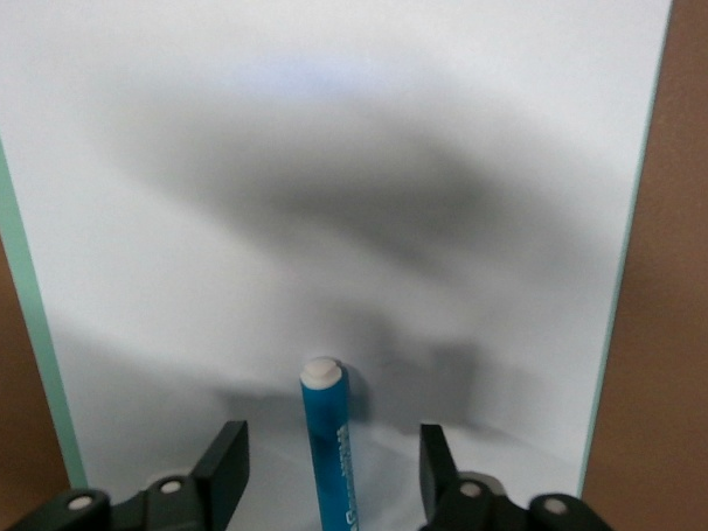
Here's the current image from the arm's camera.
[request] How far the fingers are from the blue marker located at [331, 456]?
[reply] Around 0.006 metres
